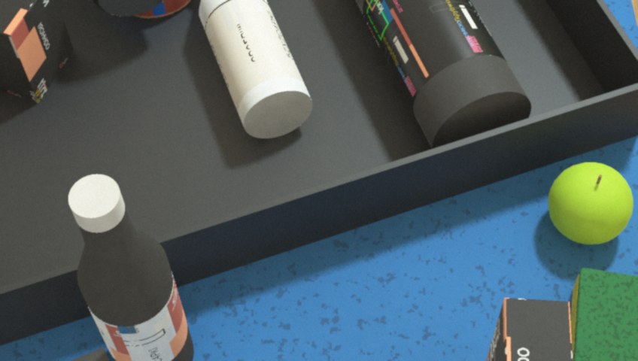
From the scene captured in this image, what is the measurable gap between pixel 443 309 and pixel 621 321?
13.4 centimetres

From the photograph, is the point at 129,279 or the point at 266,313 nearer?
the point at 129,279

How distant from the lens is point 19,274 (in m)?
0.841

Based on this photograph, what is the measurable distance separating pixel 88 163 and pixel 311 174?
0.629 ft

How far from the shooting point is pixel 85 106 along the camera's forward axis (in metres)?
0.930

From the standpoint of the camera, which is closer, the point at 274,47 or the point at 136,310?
the point at 136,310

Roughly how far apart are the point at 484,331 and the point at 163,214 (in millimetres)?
278

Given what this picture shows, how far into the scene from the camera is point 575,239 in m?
0.825

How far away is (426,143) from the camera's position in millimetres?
901

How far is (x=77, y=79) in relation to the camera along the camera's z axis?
0.947 meters

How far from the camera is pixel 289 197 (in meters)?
0.790

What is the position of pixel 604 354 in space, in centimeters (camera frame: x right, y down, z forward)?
(20.8, 12.7, 76.1)

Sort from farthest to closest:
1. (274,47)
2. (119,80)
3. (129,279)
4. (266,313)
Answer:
1. (119,80)
2. (274,47)
3. (266,313)
4. (129,279)

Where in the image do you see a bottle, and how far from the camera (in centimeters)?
[126,279], 65.7 centimeters

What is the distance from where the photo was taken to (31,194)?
881mm

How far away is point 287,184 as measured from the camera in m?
0.881

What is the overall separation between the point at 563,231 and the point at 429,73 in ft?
0.541

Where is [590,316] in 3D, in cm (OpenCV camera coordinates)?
(20.2, 10.1, 77.8)
